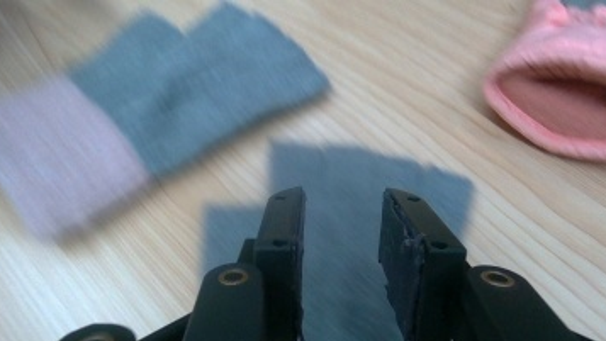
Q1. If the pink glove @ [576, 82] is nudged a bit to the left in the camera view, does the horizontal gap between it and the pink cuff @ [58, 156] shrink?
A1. yes

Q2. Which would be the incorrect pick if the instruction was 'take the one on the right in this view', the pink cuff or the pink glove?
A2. the pink cuff

